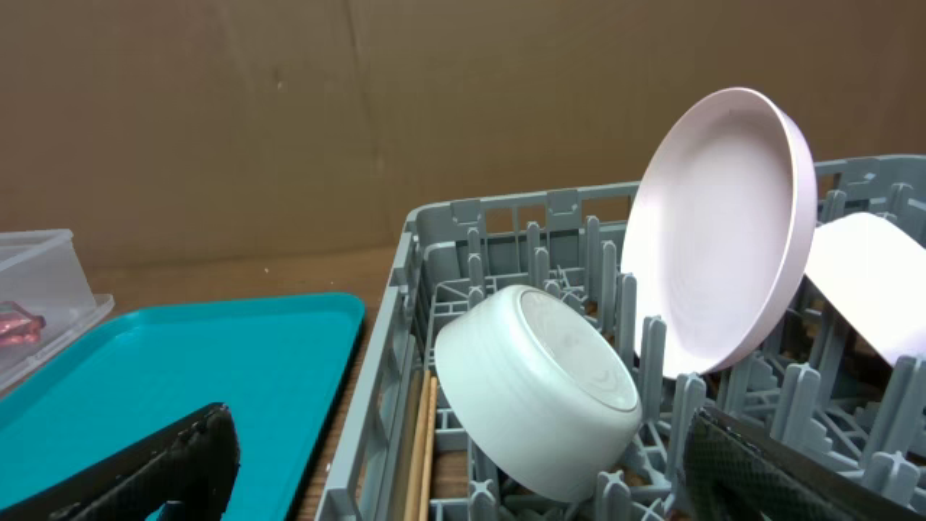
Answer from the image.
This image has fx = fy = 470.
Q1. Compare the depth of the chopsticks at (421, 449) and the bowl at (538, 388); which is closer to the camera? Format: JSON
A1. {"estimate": "bowl"}

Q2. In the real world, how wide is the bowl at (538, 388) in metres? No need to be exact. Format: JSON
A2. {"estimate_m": 0.10}

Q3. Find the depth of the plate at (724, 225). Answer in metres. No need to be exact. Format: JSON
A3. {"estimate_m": 0.30}

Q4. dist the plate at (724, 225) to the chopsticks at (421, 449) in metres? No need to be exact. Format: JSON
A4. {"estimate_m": 0.24}

